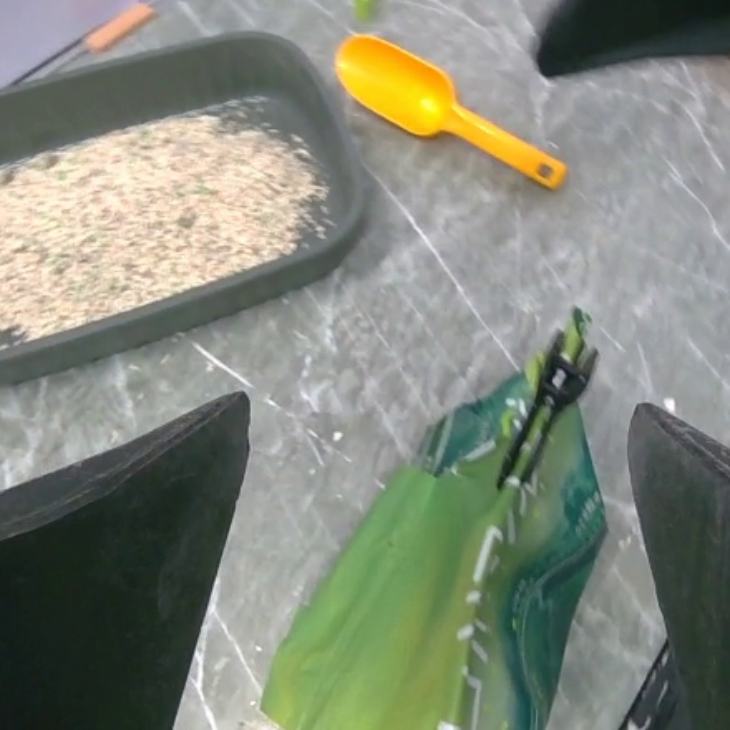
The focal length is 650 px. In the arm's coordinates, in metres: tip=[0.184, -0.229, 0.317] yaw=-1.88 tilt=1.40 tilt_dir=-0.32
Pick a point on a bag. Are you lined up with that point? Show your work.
Bag: at (523, 531)
Where the gripper would land if it went straight down: (441, 598)
Offset right in the picture ≈ 0.037 m
Offset up in the picture ≈ 0.009 m
Picture right, in the arm's axes = (cos(yaw), sin(yaw)) = (cos(-1.88), sin(-1.88)) = (-0.304, -0.953)
Picture up, in the arm's axes = (-sin(yaw), cos(yaw)) = (0.953, -0.304)
Move = offset right · picture right + offset up · picture up = 0.037 · (-0.304, -0.953) + 0.009 · (0.953, -0.304) = (-0.003, -0.038) m
New position = tip + move = (0.184, -0.229) + (-0.003, -0.038) = (0.181, -0.267) m
Length of the move = √((-0.003)² + (-0.038)²) = 0.038 m
Lined up (within 0.02 m)? 0.038 ≥ 0.02, so no
